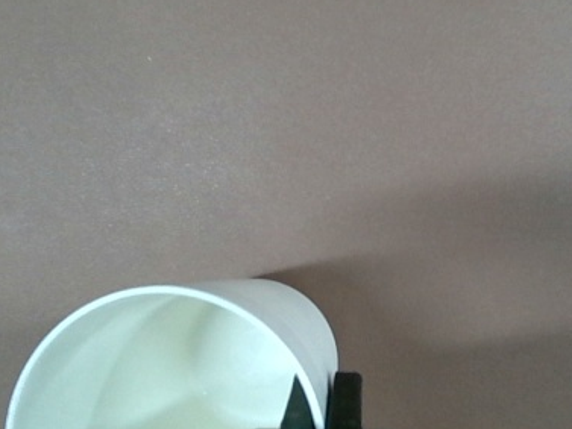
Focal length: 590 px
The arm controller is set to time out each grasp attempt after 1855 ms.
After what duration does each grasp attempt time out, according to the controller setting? Each grasp attempt times out after 1855 ms.
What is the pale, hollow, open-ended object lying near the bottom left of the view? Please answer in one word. Cup
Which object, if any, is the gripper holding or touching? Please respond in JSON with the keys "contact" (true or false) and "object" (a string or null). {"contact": true, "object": "white cup"}
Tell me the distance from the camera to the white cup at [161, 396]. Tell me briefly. It's roughly 8 inches from the lens.
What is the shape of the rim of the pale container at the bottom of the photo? The rim of the container is round.
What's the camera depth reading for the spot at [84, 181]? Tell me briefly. Estimated at 9 inches.
